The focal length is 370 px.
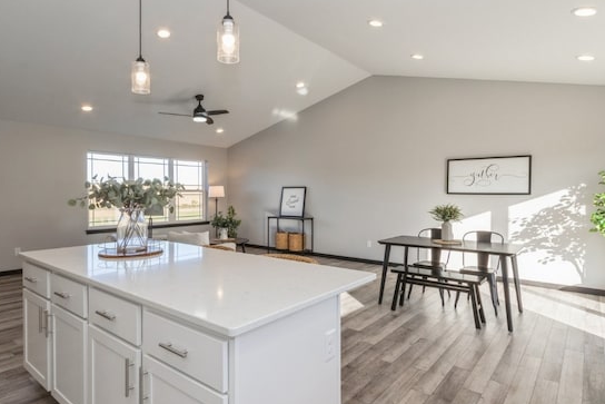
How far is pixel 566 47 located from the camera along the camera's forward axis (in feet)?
10.8

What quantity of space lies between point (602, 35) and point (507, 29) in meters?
0.66

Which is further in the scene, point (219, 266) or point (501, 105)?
point (501, 105)

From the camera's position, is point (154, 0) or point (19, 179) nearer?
point (154, 0)

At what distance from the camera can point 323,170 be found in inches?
282

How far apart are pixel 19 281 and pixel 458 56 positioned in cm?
646

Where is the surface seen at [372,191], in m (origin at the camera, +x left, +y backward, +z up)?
(-1.21, -6.53, 0.18)

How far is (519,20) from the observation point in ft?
9.45

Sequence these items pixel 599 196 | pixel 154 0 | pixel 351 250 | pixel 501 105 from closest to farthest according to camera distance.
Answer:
pixel 154 0 < pixel 599 196 < pixel 501 105 < pixel 351 250

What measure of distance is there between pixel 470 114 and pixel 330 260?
3345 mm

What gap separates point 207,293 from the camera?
4.93 feet

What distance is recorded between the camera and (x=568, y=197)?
4.83 m

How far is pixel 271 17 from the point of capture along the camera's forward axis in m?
4.03

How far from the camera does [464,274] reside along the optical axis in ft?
13.3

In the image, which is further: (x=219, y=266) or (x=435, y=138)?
(x=435, y=138)

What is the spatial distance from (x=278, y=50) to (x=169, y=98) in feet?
6.29

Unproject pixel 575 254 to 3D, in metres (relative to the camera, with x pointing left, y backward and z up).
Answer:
(-3.47, -4.82, -0.66)

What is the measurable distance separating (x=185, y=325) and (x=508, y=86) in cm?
543

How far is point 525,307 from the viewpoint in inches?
166

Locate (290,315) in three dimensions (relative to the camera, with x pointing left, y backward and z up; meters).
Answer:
(0.05, -1.41, -0.43)

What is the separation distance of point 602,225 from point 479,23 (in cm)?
266

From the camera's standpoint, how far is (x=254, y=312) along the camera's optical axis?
127cm

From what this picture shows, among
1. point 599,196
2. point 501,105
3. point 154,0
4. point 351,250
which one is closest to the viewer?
point 154,0
